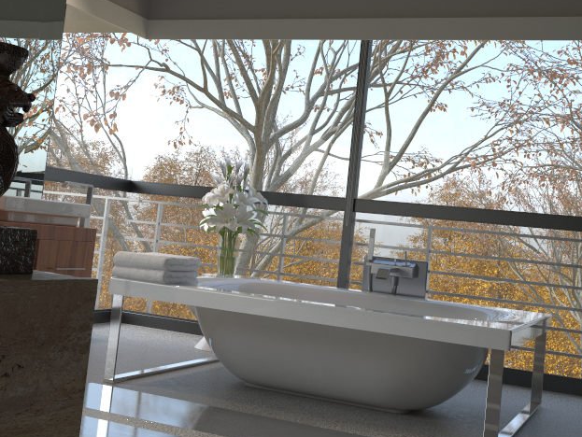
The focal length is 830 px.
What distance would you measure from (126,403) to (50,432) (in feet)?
7.90

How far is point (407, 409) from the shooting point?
401 cm

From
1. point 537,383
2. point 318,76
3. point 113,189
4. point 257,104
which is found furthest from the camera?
point 257,104

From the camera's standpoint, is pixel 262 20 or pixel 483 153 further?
pixel 483 153

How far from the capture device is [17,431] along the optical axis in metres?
1.26

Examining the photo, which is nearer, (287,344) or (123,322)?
(287,344)

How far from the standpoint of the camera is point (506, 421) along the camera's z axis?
4036 mm

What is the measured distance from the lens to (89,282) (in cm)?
138

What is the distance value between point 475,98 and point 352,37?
189 centimetres

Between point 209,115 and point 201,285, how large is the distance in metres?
4.17

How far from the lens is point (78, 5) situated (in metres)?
5.66

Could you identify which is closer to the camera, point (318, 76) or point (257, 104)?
point (318, 76)

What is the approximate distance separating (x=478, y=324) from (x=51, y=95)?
11.1 feet

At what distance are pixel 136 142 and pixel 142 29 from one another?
2923mm

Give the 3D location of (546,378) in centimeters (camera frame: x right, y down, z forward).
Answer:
(157, 98, 507)

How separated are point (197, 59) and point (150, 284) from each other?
17.2 feet

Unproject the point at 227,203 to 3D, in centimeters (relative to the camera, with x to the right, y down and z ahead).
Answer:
(-41, -10, 541)

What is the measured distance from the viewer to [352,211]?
5640 millimetres

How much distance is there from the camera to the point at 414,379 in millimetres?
3801

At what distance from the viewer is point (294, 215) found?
373 inches

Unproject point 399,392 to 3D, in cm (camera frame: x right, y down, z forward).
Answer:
(50, 80, 386)

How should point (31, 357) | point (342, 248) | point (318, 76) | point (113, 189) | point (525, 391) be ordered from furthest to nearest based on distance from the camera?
1. point (318, 76)
2. point (113, 189)
3. point (342, 248)
4. point (525, 391)
5. point (31, 357)

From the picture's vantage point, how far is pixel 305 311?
369 cm
